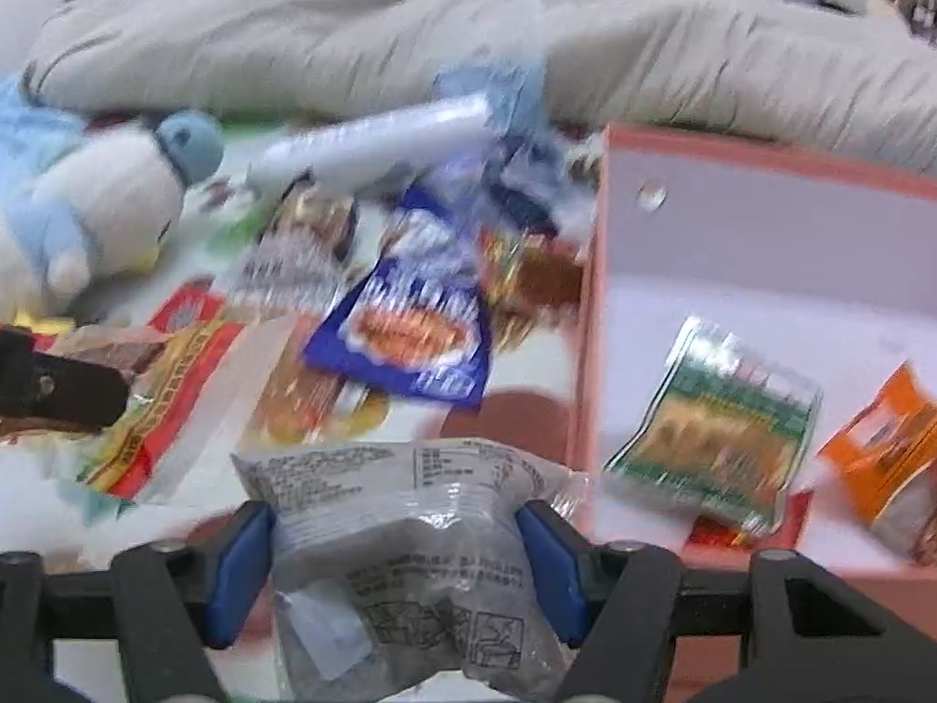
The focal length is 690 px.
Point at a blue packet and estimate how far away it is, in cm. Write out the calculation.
Position in the image: (409, 331)
Opposite edges: (365, 278), (490, 360)
Size in pixels = sqrt((490 - 365)^2 + (360 - 278)^2) = 149 px
Actual size ≈ 10.1 cm
Depth = focal length * actual size / size in pixels = 690 * 10.1 / 149 = 46.8 cm
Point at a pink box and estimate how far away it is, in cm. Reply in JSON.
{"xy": [847, 268], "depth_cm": 43.4}
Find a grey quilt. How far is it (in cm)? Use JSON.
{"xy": [352, 25], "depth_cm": 73.9}
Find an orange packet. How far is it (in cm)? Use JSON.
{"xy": [904, 427], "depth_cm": 30.0}
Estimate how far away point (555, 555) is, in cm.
10.4
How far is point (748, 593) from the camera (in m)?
0.078
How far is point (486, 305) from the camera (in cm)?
46.2
